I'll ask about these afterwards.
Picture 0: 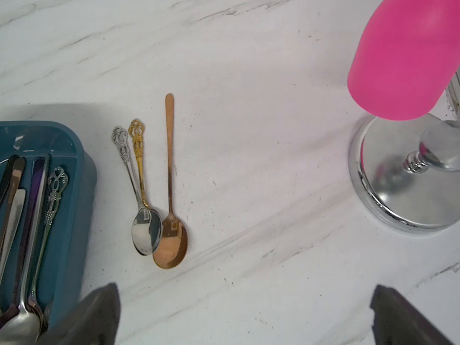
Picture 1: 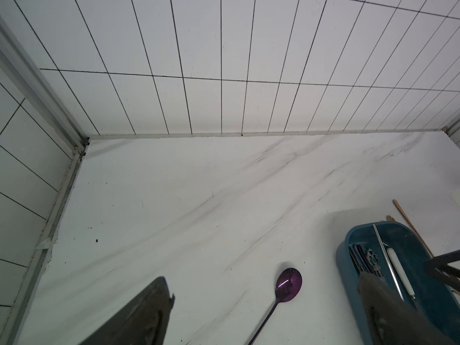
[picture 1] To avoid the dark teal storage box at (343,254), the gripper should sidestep left.
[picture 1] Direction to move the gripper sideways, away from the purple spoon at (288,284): left.
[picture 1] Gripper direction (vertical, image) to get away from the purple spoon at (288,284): up.
